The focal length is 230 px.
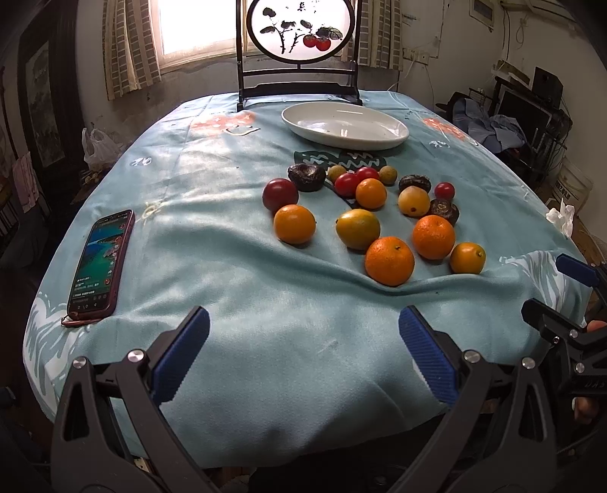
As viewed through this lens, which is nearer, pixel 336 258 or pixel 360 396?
pixel 360 396

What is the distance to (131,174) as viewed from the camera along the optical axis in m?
0.32

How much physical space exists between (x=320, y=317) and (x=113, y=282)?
207mm

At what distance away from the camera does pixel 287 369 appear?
0.13 metres

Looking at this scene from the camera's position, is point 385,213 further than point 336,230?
Yes

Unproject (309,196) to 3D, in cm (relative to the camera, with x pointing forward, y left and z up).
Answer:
(28.2, -0.8, 5.4)

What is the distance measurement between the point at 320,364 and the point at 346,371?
0.70 inches

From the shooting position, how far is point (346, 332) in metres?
0.15

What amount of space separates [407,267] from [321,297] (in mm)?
75

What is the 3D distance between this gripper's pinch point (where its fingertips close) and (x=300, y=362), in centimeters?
4.4

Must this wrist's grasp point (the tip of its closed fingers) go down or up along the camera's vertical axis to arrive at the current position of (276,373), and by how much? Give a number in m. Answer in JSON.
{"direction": "down", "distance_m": 0.050}

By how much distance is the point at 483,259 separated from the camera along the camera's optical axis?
0.17 meters

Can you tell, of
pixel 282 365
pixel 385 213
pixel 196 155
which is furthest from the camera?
pixel 196 155

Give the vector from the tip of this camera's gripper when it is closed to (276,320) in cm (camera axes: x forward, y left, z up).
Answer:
(3.3, 2.0, -2.4)

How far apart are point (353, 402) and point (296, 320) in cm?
7.1

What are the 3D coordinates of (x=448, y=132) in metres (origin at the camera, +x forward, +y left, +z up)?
(0.476, -0.380, 0.283)

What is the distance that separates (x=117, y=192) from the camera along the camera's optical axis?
286 millimetres

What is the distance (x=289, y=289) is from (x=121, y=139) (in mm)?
1573

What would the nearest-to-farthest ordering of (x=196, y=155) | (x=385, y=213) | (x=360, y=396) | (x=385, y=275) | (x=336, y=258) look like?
(x=360, y=396) < (x=385, y=275) < (x=336, y=258) < (x=385, y=213) < (x=196, y=155)

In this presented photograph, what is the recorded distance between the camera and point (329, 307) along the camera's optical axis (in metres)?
0.17

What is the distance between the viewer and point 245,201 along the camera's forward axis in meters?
0.27

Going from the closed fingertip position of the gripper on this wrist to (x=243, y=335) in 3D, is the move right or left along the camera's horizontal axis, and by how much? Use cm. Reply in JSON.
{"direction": "left", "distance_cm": 4.2}

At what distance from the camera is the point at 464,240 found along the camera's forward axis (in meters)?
0.23

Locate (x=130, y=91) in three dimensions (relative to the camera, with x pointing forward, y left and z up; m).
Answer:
(0.754, 0.880, 0.759)

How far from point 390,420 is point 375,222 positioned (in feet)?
0.55

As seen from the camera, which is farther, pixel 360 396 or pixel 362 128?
pixel 362 128

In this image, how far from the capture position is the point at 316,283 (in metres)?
0.19
